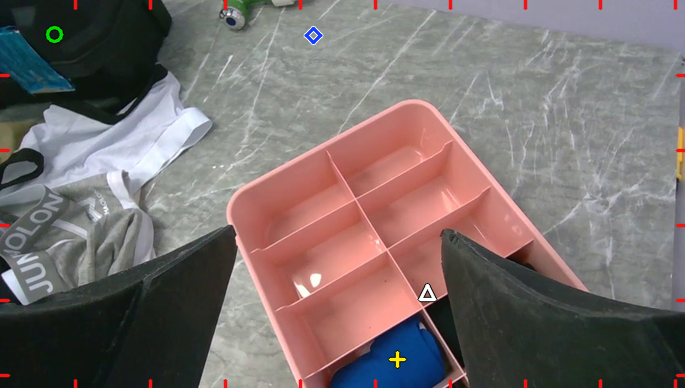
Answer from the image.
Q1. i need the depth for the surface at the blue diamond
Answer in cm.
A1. 53.5 cm

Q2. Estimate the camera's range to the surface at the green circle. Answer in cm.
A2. 39.2 cm

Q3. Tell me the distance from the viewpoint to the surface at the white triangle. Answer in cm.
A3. 37.0 cm

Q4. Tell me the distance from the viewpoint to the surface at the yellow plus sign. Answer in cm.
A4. 29.4 cm

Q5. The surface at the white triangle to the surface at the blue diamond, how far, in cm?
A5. 40.6 cm

